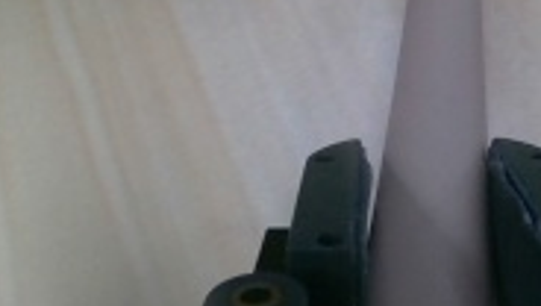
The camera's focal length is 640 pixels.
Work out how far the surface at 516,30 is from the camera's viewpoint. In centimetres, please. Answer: 12.8 cm
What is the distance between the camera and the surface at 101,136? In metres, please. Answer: 0.142 m
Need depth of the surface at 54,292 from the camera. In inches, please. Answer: 5.0 in
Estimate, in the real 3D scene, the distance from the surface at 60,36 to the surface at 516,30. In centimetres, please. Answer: 10.4 cm
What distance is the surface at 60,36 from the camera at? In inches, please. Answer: 6.3 in
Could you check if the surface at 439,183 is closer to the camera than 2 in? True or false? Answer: False
